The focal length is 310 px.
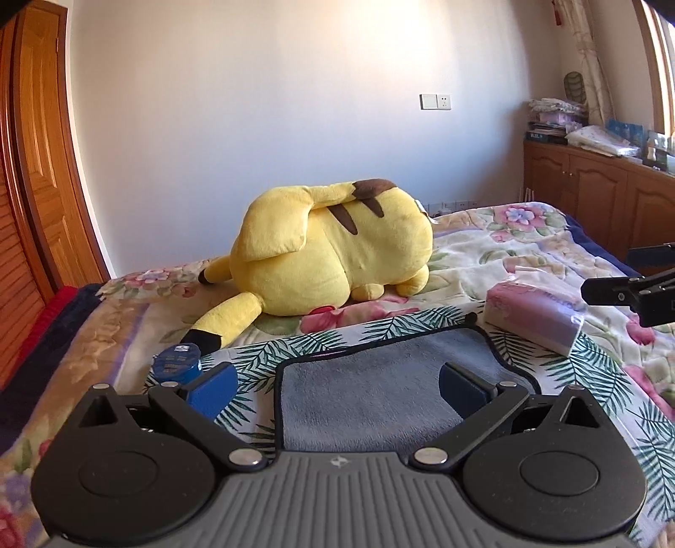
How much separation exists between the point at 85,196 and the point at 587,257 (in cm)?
217.6

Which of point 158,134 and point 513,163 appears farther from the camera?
point 513,163

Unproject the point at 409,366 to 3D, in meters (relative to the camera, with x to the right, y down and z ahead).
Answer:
(0.087, 0.095, 0.390)

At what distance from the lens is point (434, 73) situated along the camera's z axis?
1284 mm

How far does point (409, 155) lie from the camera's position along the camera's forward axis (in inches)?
58.63

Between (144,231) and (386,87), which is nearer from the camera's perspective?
(386,87)

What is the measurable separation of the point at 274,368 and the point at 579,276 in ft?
2.204

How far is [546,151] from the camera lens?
1.334 m

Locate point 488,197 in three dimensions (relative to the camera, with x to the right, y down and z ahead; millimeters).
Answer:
(867, -556, 1642)

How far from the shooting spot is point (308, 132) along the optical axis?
1.374 meters

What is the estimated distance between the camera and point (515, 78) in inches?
51.15

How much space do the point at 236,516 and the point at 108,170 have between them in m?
1.840

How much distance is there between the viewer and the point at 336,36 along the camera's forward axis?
114.4cm

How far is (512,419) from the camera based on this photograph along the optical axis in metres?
0.075

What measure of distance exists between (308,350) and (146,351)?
309mm

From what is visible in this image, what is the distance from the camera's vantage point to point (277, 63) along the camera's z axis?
1179mm

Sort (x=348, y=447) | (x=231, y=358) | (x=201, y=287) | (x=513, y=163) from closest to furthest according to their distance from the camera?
(x=348, y=447), (x=231, y=358), (x=201, y=287), (x=513, y=163)

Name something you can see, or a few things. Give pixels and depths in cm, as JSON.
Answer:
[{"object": "blue container", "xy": [177, 363], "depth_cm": 35.0}, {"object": "bed", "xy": [527, 253], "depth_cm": 68.9}, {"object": "pink pack", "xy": [536, 312], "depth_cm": 38.2}, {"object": "grey towel", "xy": [380, 392], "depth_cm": 35.6}]
